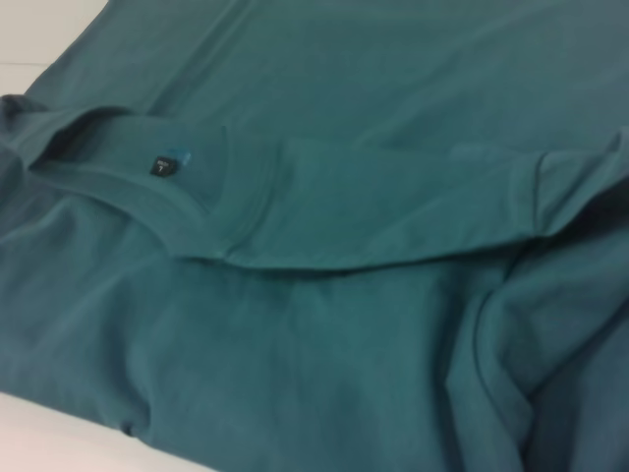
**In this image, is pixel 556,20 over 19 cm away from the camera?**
Yes.

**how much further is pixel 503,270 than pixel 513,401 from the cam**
Roughly 4 cm.

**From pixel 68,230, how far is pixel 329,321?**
Roughly 20 cm.

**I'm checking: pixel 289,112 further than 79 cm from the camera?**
No.

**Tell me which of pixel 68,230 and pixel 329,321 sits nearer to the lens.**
Pixel 329,321.

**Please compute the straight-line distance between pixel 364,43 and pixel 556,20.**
Roughly 12 cm.

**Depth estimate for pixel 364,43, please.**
Roughly 41 cm.

